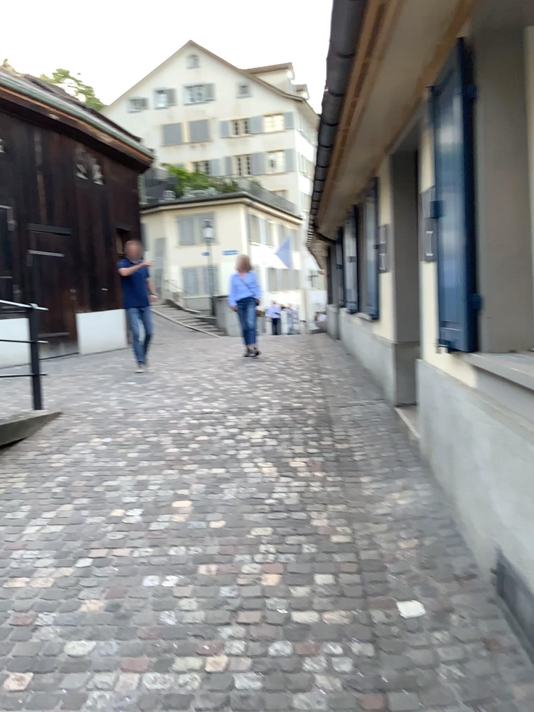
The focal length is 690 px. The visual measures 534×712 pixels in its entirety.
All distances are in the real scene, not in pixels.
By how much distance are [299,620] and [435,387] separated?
1500mm

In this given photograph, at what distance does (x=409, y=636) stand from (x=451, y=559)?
583 millimetres

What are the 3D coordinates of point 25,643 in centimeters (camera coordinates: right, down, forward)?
(-88, 105, 253)

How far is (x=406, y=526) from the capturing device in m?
3.33

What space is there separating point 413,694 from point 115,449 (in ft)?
10.4

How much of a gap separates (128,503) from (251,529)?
81cm

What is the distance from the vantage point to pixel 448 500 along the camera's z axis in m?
3.39

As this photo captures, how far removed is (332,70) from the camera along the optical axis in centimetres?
386

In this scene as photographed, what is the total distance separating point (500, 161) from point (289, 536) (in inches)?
75.6

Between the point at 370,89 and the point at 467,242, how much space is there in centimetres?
144

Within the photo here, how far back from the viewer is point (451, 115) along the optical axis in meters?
2.83

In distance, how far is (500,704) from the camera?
206cm

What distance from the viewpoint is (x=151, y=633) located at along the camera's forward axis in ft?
8.39

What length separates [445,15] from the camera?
9.08 feet

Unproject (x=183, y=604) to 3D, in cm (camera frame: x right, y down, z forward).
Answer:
(-33, 98, 275)

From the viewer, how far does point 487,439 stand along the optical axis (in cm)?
257

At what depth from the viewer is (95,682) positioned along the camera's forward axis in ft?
7.50

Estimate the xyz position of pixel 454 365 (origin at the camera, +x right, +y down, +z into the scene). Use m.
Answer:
(0.80, 0.04, 2.94)
